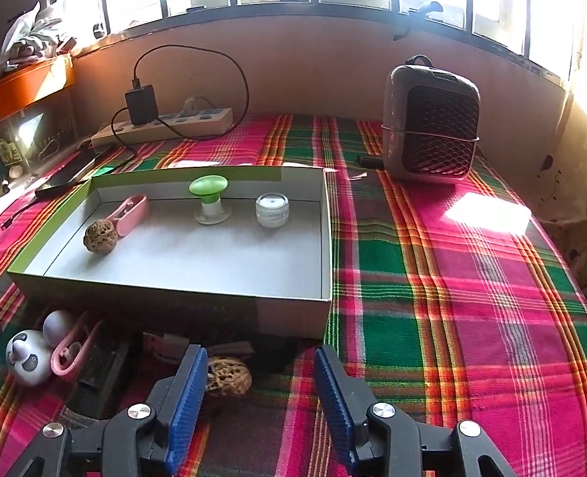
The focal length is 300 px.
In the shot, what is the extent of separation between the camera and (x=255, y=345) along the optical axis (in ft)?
0.531

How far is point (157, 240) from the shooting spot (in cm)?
23.4

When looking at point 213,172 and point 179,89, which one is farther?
point 179,89

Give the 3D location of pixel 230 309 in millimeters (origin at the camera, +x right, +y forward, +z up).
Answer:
(-33, 152, -37)

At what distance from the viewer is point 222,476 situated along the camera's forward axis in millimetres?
104

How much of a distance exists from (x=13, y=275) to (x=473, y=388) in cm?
32.8

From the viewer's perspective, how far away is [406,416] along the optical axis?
2.76 inches

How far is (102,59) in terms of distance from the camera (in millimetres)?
460

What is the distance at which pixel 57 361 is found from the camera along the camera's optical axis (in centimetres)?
12.5

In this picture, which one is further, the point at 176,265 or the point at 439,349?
the point at 176,265

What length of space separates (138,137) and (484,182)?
1.769 ft

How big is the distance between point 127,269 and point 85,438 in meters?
0.172

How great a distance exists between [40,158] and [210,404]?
0.622 m

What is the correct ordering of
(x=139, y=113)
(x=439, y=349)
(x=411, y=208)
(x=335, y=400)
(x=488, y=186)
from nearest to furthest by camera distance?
1. (x=335, y=400)
2. (x=439, y=349)
3. (x=411, y=208)
4. (x=488, y=186)
5. (x=139, y=113)

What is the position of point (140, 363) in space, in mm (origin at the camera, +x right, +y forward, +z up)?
(-89, 148, -72)

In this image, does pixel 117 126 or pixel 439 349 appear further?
pixel 117 126

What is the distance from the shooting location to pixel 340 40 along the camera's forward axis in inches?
17.17

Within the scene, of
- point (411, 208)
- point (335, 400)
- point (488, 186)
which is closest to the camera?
point (335, 400)

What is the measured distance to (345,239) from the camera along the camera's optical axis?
0.241 metres

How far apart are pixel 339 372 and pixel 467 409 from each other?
4.12 inches

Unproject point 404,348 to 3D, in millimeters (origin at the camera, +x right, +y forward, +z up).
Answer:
(68, 162, -63)

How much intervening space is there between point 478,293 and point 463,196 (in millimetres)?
163

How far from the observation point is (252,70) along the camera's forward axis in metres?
0.486
